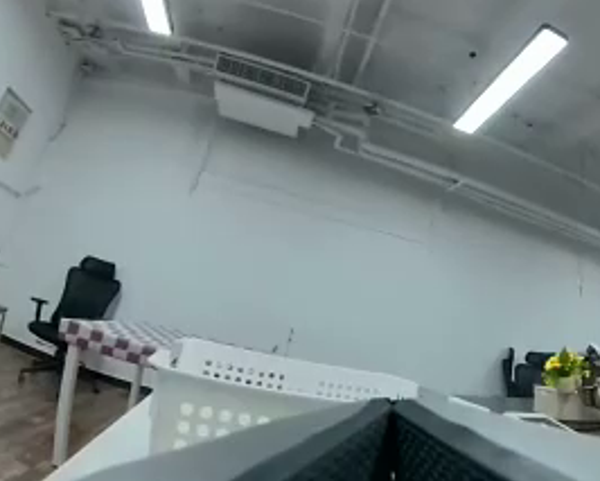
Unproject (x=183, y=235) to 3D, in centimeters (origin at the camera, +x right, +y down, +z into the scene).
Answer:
(-114.6, -4.3, 342.5)

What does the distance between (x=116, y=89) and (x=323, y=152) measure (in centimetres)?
246.3

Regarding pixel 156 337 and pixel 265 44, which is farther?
pixel 265 44

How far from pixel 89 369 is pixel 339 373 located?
340.6cm

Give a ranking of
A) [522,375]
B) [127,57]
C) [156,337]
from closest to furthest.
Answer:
[156,337], [522,375], [127,57]

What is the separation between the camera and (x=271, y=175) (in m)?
3.604

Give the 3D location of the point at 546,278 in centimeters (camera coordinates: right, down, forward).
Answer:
(315.1, 52.0, 360.4)

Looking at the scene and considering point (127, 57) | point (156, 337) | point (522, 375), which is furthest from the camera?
point (127, 57)

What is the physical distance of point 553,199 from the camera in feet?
12.105

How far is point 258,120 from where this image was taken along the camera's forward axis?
3430mm

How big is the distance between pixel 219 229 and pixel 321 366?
10.006ft

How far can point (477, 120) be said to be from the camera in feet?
7.694

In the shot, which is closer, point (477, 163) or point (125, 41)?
point (125, 41)

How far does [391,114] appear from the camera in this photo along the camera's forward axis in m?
3.292

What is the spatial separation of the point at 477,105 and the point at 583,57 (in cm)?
131.7

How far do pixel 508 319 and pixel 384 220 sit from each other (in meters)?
1.951

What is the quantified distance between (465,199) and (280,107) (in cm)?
236.8

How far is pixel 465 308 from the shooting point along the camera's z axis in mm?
3459

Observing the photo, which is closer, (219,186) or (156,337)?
(156,337)

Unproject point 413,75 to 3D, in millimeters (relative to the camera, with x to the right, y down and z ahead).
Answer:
(1093, -1707, 3126)

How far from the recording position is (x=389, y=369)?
329.7 cm

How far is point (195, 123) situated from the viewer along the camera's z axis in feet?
11.956

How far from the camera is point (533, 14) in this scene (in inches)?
78.12
